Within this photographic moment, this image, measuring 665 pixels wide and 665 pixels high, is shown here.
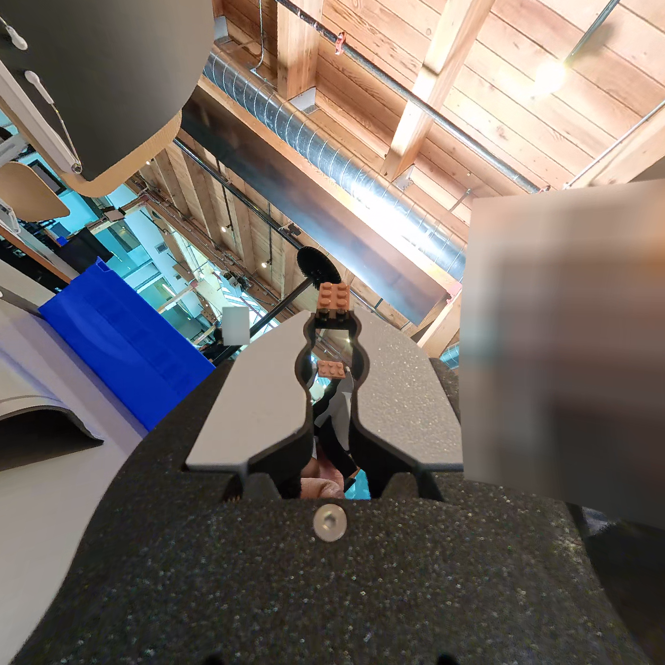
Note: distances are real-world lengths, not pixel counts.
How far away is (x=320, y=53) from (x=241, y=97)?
2.770ft

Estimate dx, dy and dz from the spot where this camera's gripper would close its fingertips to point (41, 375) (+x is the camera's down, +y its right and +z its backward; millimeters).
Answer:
(46, -251, -97)

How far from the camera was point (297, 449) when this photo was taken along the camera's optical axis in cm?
7.1

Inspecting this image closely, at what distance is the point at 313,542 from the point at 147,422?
371 mm

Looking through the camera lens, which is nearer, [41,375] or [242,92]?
[41,375]

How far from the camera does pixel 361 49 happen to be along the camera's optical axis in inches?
88.83

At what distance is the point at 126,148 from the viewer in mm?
429

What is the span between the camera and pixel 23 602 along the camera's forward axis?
0.098m

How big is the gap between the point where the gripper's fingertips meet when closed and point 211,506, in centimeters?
10.2

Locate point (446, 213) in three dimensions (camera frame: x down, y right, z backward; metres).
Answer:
(-1.042, 1.000, -2.437)

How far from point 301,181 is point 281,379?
319.3cm

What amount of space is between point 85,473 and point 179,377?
179mm

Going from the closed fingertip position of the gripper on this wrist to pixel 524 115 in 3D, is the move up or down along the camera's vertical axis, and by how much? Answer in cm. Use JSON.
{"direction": "up", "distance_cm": 146.0}

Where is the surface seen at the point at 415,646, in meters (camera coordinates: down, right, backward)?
(0.042, 0.011, -0.037)

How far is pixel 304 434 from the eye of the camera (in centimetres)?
7.1

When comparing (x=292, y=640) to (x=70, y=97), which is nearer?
(x=292, y=640)

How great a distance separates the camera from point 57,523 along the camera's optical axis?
0.135 m

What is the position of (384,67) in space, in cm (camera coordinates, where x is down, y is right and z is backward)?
(-212.7, 41.8, -223.5)

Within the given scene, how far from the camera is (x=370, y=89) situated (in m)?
2.401

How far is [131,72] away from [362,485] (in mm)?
3709

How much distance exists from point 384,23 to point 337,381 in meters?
2.941

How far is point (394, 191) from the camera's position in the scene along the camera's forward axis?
6.997 ft

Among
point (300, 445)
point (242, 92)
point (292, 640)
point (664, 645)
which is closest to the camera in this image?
point (292, 640)

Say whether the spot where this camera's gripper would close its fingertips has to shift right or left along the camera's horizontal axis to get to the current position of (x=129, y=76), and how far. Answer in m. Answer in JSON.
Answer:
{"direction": "left", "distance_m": 0.281}

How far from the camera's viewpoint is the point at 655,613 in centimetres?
17.8

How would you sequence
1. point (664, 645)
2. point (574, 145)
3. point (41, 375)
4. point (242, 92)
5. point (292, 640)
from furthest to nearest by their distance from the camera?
point (242, 92)
point (574, 145)
point (41, 375)
point (664, 645)
point (292, 640)
